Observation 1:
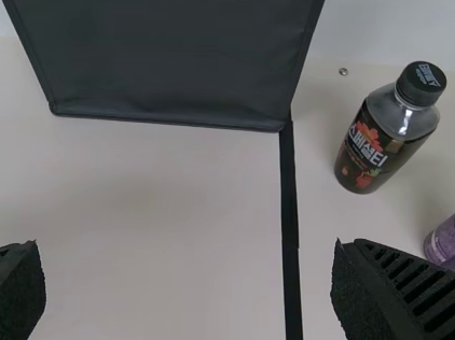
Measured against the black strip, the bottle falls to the right in the image.
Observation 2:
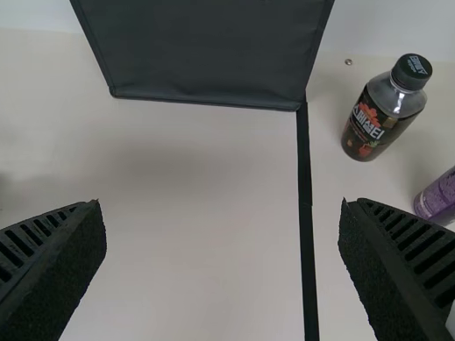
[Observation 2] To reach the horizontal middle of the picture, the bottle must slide left.
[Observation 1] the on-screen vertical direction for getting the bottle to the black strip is down
